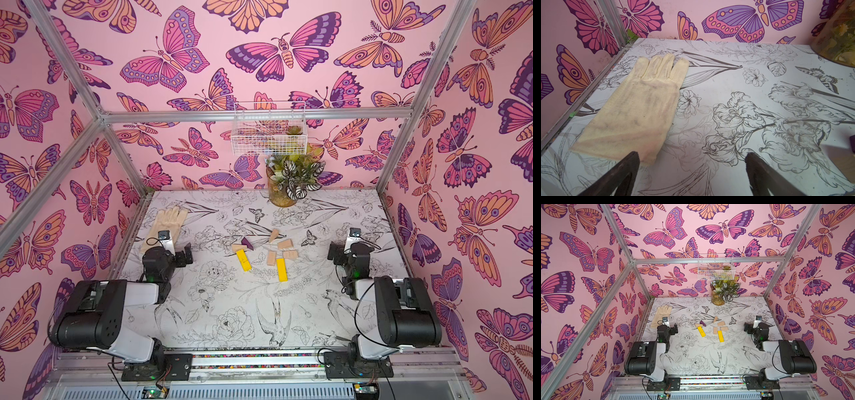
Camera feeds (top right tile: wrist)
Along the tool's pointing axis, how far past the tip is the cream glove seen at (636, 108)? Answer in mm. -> 108 millimetres
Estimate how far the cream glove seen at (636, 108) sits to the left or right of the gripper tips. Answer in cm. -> 10.3 centimetres to the left
